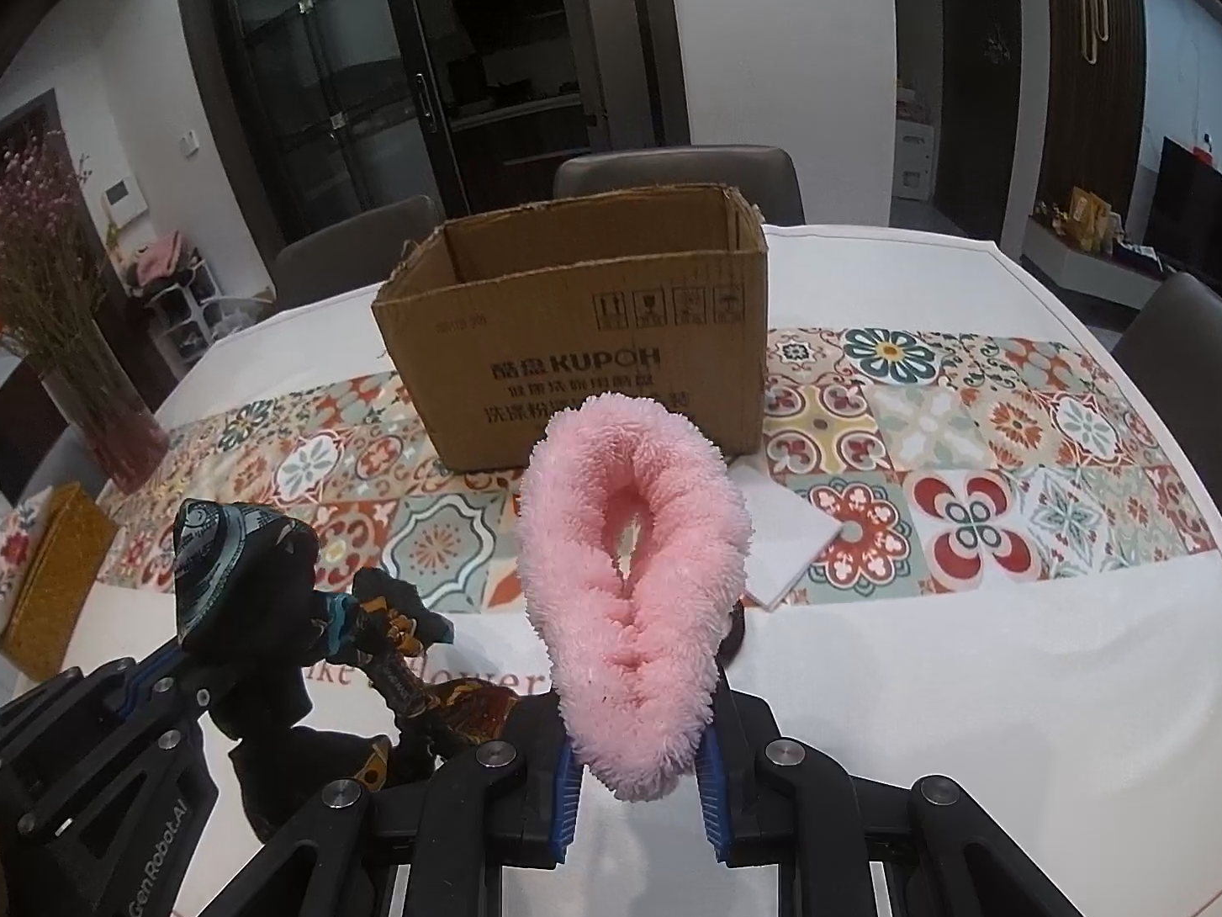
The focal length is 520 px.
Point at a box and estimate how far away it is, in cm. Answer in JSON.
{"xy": [510, 317], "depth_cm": 27.4}
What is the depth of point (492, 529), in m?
0.348
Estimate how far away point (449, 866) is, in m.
0.052
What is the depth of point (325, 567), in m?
0.348
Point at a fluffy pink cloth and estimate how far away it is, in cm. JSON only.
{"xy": [631, 647], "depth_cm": 9.2}
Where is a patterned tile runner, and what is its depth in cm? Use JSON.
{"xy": [967, 461], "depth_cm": 33.2}
